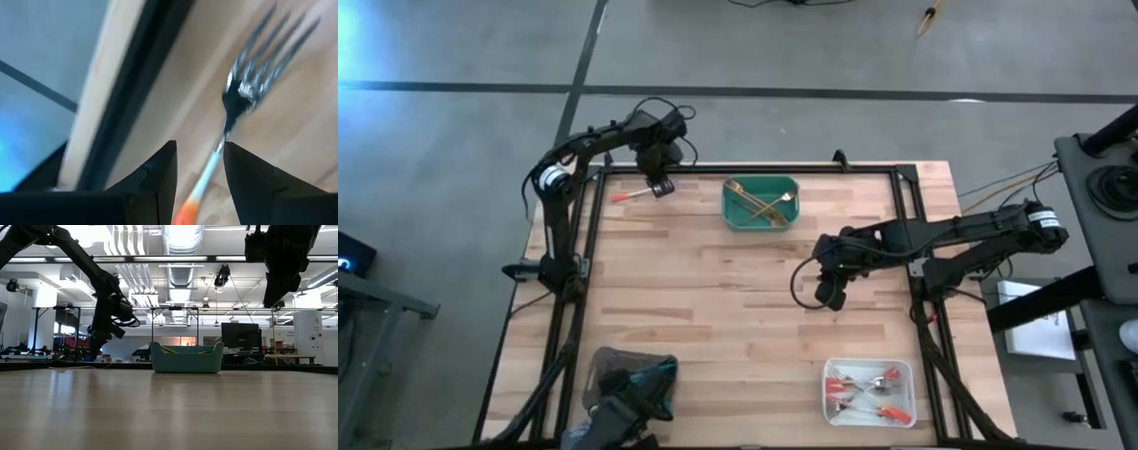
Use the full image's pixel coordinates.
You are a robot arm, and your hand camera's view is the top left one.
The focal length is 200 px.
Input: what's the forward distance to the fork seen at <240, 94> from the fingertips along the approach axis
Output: 0.026m forward.
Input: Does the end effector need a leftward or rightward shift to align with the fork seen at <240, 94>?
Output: Going by the photo, right.
